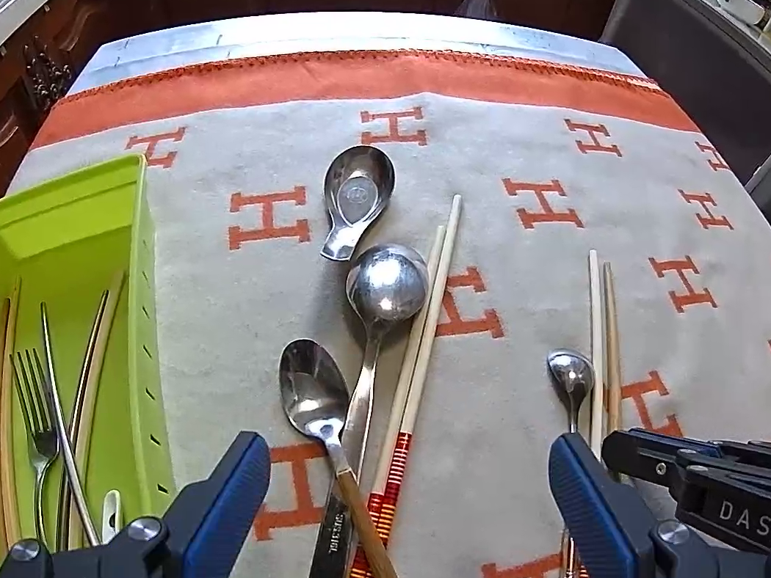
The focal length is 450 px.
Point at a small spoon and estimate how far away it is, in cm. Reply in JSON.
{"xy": [359, 178], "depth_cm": 25.9}
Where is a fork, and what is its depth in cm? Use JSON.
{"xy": [29, 370], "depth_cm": 17.4}
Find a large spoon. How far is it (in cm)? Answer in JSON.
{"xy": [314, 400], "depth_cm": 18.9}
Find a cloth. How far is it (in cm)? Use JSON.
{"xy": [562, 162], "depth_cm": 31.0}
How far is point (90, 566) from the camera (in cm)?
6.1
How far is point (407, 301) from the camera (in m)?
0.215
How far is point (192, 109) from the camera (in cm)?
29.1
